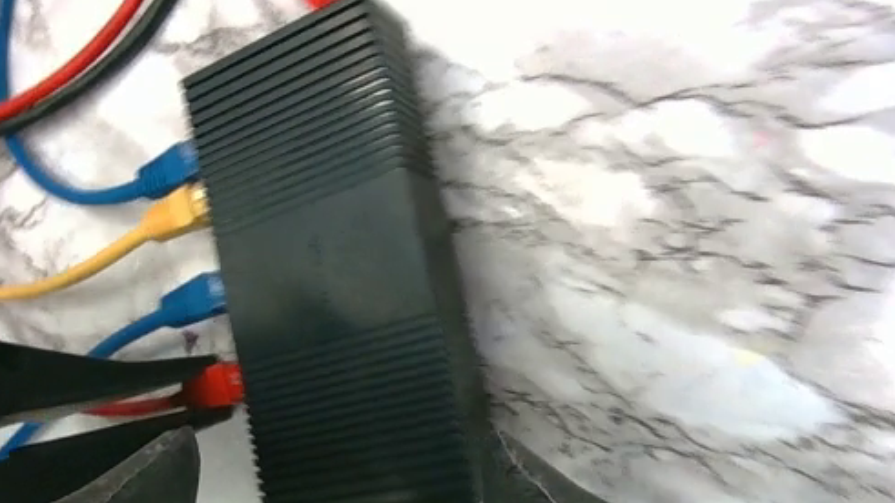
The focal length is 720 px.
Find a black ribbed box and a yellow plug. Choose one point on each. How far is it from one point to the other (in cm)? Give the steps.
Black ribbed box: at (361, 369), depth: about 20.0 cm
Yellow plug: at (183, 212), depth: about 23.4 cm
Difference across the image: about 7.7 cm
Depth difference = 23.4 - 20.0 = 3.4 cm
Total distance = sqrt(difference across the image^2 + depth difference^2) = sqrt(7.7^2 + 3.4^2) = 8.4 cm
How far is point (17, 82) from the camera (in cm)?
30.4
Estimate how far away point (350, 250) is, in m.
0.202
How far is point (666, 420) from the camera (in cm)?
18.9
